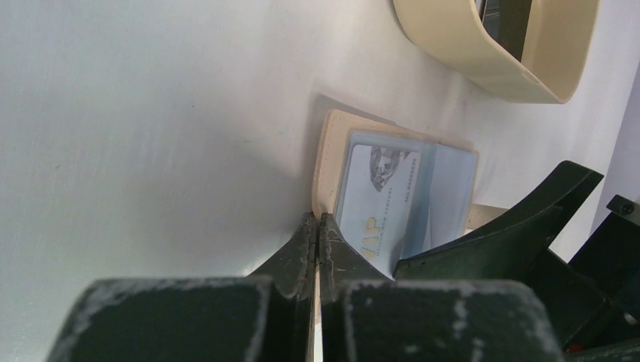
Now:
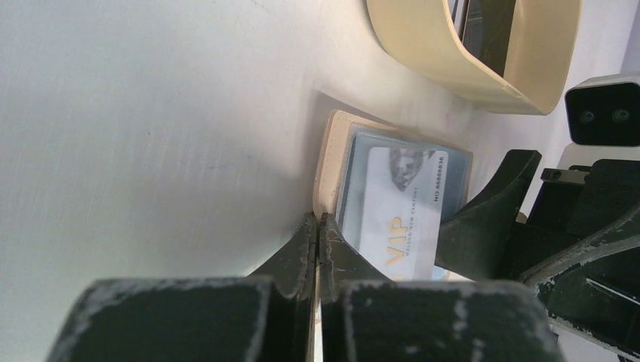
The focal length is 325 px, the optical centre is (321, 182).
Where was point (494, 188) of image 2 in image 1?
moved
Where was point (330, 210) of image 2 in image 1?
moved
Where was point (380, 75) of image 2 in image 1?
[398, 58]
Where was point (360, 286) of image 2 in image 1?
on the gripper
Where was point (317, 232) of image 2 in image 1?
on the gripper
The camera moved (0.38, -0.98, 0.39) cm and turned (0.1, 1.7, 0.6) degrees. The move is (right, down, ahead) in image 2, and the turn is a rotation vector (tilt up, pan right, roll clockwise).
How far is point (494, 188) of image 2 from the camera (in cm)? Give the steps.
Match in image 1: it moved, so can't triangulate
Depth by eye ~ 20.5 cm
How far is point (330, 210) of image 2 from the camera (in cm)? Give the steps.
Match in image 1: it moved, so can't triangulate
Depth by eye ~ 14.0 cm
